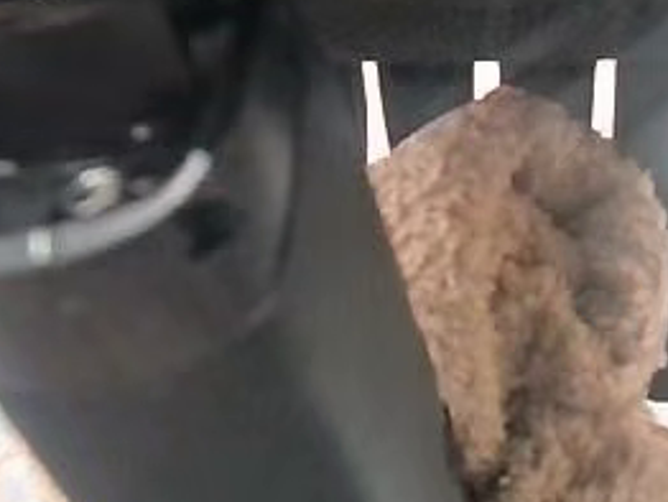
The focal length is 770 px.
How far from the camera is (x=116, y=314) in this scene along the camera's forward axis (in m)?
0.054

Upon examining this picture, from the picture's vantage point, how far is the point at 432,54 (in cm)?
7.0

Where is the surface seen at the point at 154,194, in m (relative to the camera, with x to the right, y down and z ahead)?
(-0.011, -0.004, 0.052)

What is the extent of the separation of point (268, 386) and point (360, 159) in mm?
21

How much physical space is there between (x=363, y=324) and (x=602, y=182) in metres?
0.037

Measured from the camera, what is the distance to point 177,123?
55 millimetres

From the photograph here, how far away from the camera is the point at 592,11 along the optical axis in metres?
0.061

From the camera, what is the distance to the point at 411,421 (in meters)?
0.072

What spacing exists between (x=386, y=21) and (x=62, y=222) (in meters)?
0.029

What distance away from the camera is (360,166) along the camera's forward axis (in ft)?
0.218

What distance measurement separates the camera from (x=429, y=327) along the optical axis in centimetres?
7.7

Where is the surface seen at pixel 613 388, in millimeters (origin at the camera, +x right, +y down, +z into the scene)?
(31, 15, 81)

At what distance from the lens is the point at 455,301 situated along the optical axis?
0.254 feet

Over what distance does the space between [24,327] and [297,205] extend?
0.064ft

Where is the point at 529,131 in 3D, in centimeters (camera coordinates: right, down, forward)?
(2.2, -1.4, 8.4)

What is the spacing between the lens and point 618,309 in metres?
0.081

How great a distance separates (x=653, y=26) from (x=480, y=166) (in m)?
0.024
